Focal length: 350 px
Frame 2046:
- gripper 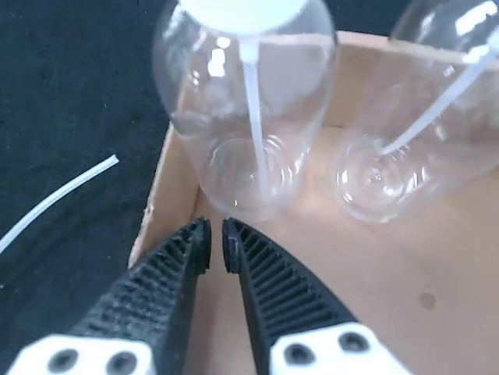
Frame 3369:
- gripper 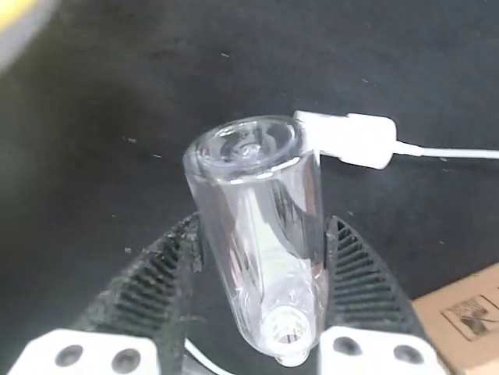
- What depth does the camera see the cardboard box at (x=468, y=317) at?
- ~0.168m
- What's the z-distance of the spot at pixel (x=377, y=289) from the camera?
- ~0.111m
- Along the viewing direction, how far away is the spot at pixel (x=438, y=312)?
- ~0.180m
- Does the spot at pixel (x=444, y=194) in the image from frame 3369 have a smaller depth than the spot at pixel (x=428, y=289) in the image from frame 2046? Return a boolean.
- false
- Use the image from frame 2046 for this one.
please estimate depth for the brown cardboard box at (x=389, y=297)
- ~0.154m
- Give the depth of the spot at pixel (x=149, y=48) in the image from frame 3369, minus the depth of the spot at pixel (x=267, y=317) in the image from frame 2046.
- 0.068m
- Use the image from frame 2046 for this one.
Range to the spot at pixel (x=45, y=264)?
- ~0.155m
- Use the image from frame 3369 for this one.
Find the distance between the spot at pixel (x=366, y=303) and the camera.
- ~0.106m
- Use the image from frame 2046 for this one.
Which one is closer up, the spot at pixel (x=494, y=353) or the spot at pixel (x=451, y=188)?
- the spot at pixel (x=494, y=353)
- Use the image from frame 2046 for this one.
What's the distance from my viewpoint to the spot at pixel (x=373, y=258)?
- ~0.159m
